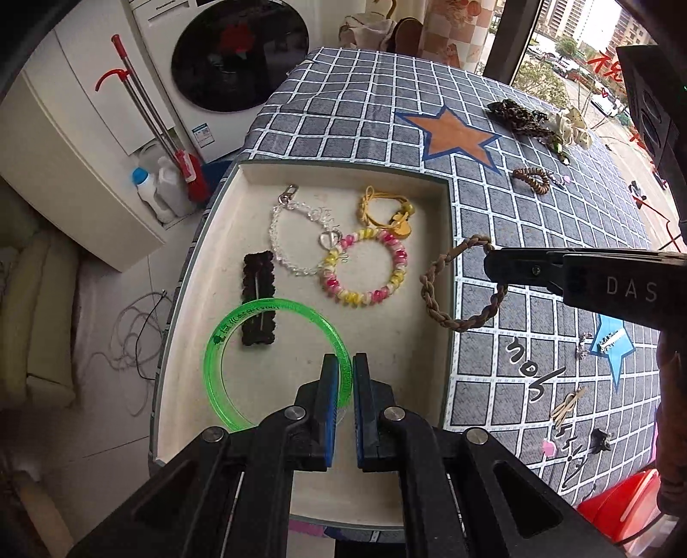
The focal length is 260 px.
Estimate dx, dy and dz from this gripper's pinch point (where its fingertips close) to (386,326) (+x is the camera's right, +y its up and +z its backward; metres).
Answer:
(0.032, 0.008, -0.078)

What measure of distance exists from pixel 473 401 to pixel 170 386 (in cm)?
25.3

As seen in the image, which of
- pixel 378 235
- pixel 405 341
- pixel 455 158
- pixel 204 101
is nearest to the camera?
pixel 405 341

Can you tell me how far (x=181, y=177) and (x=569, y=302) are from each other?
3.520ft

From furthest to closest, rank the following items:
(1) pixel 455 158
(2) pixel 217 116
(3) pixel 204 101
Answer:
(2) pixel 217 116
(3) pixel 204 101
(1) pixel 455 158

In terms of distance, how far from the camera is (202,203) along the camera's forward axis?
0.91m

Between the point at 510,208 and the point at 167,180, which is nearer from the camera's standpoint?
the point at 510,208

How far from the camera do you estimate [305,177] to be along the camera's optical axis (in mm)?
246

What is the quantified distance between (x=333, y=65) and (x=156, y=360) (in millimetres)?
1010

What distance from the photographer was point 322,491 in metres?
0.17

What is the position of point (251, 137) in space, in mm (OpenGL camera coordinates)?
(-120, 197, -277)

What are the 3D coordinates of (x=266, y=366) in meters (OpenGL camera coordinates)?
(-0.064, -0.059, -0.199)

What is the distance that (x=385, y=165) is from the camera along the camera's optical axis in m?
0.27

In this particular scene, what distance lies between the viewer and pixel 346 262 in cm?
22.7

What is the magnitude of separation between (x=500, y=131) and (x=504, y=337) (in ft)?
1.07

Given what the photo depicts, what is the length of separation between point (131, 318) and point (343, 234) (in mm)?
1021

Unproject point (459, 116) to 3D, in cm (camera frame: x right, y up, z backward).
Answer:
(17.3, 27.1, -31.4)

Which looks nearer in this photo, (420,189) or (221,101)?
(420,189)

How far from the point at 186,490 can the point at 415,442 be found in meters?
0.06

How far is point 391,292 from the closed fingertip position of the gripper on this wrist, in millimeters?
97

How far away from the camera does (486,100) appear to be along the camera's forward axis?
0.34 metres

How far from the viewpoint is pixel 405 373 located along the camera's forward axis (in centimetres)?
19.7

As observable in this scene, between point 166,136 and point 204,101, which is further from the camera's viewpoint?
point 204,101

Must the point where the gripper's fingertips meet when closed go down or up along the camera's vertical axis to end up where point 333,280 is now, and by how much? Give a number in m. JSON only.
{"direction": "up", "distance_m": 0.045}

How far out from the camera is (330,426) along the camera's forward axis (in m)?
0.07

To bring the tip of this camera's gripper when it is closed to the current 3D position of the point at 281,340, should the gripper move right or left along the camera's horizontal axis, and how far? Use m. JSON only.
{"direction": "left", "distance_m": 0.051}

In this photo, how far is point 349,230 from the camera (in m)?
0.24
